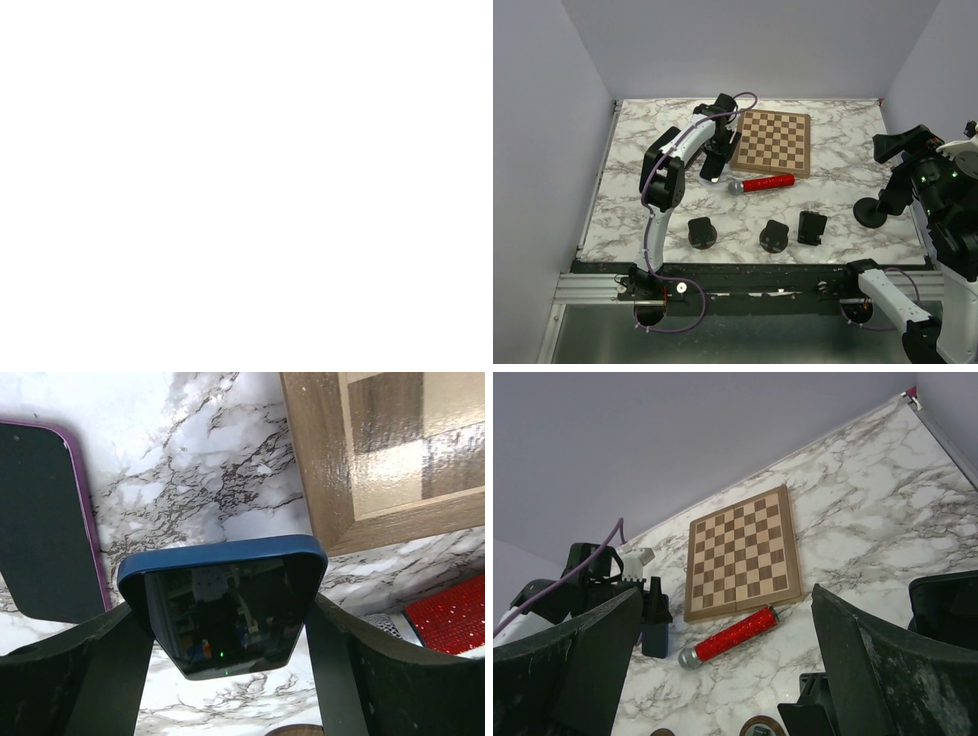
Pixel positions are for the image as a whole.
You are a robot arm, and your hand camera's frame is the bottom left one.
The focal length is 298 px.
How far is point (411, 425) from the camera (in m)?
0.129
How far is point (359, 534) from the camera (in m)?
0.159
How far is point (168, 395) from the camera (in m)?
0.149
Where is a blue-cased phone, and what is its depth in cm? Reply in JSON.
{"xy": [224, 615], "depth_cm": 12.2}
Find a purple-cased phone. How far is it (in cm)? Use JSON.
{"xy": [45, 524], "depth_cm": 18.1}
